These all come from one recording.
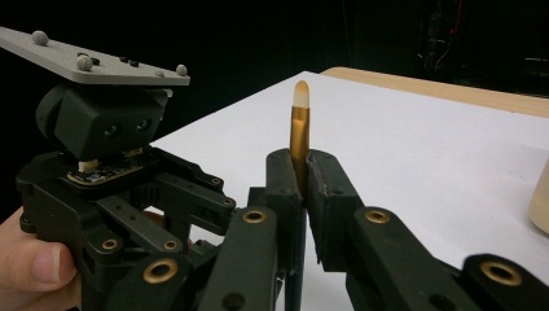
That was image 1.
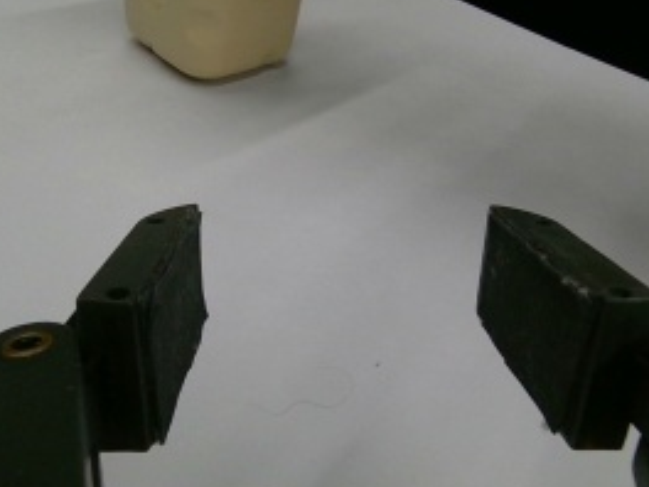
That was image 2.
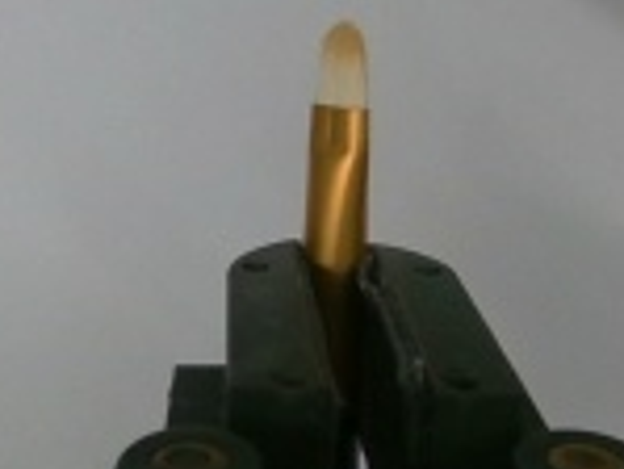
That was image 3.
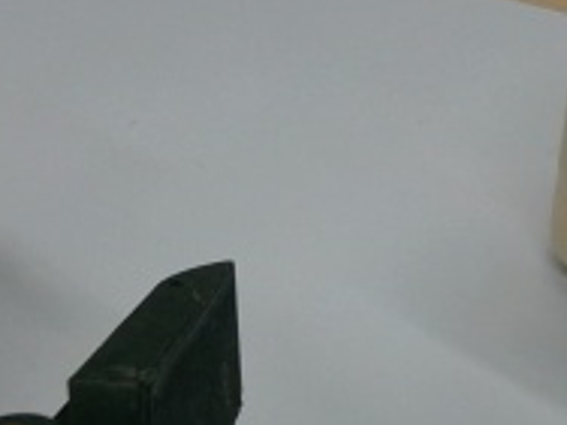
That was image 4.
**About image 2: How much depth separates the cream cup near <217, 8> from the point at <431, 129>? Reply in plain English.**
Seen from the camera, the point at <431, 129> lies further off than the cream cup near <217, 8> by about 4.5 cm.

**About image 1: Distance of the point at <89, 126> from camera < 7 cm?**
no

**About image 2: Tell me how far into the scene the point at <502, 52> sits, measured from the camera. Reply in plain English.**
The camera sees the point at <502, 52> at a depth of 42.3 cm.

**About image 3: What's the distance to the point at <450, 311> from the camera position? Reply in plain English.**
Relative to the camera, the point at <450, 311> sits at a depth of 8.8 cm.

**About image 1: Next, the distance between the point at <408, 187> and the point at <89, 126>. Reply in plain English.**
The distance of the point at <408, 187> from the point at <89, 126> is about 29.0 cm.

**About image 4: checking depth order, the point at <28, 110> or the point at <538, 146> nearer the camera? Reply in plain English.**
The point at <28, 110> and the point at <538, 146> differ in depth, and the closer of them is the point at <538, 146>.

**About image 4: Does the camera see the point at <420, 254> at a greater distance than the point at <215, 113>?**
no

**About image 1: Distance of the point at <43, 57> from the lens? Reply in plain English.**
The range from the camera to the point at <43, 57> is 12.3 cm.

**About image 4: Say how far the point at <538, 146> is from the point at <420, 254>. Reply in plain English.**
The distance from the point at <538, 146> to the point at <420, 254> is 9.2 cm.

